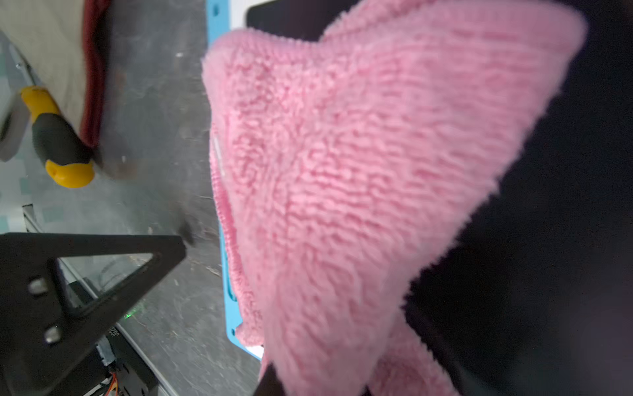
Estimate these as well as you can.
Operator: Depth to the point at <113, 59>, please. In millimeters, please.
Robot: Roughly 165 mm.
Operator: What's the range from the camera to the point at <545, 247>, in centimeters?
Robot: 6.6 cm or so.
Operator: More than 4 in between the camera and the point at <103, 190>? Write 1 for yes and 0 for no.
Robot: 1
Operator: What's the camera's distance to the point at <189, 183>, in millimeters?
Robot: Around 147 mm.
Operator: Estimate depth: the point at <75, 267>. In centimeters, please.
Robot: It's about 30.3 cm away.
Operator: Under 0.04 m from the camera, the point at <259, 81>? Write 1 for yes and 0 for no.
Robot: 0
